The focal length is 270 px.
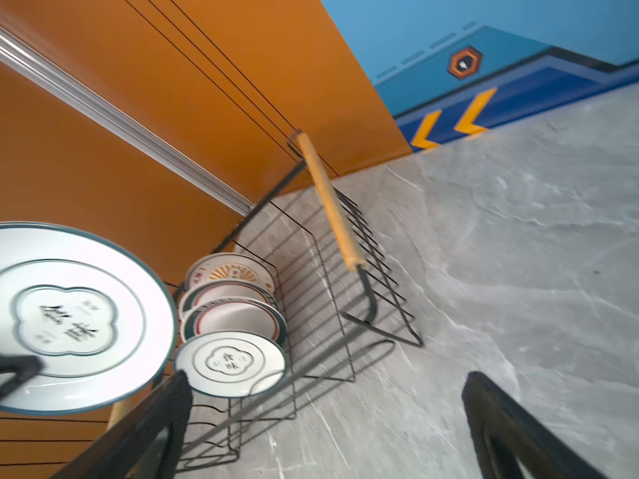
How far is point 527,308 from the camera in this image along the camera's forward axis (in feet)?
0.973

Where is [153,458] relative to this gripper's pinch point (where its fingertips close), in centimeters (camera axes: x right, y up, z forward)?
(-5.1, -1.1, -1.4)

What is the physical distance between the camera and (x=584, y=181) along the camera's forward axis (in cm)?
30.9

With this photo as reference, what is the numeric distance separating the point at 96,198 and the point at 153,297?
0.606 metres

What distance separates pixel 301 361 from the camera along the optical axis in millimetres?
487

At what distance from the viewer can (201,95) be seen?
0.580 m

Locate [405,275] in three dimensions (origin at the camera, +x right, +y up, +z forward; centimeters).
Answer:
(13.7, -5.2, 41.8)

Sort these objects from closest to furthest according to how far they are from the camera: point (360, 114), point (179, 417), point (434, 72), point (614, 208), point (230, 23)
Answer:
point (179, 417) → point (614, 208) → point (434, 72) → point (230, 23) → point (360, 114)

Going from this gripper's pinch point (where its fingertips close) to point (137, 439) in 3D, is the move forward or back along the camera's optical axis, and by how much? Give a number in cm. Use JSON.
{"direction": "back", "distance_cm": 2.6}

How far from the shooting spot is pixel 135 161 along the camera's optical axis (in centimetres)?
74.9

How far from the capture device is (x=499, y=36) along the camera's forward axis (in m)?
0.336

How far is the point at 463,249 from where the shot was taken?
14.74 inches

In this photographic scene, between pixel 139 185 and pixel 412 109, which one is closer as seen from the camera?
pixel 412 109

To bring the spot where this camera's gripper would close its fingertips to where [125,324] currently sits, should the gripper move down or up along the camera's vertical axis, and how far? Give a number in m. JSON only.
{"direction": "down", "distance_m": 0.025}

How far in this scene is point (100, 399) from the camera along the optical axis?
0.896 feet

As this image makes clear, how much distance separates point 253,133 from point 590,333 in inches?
25.72

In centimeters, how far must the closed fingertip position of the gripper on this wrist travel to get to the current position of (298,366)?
42.5

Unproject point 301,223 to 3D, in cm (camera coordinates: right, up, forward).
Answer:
(-4.3, 3.9, 67.4)

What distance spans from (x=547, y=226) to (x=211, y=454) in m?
0.671

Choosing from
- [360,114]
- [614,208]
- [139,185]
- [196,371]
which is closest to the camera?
[614,208]

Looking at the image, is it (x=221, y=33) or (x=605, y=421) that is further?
(x=221, y=33)

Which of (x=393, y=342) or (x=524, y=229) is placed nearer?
(x=524, y=229)

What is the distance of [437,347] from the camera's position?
344mm

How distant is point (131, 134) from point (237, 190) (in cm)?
30.5

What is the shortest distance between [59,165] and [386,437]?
841mm

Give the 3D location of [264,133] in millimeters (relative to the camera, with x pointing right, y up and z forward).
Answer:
(-125, 231, 627)

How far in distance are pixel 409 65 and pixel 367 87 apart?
0.077 metres
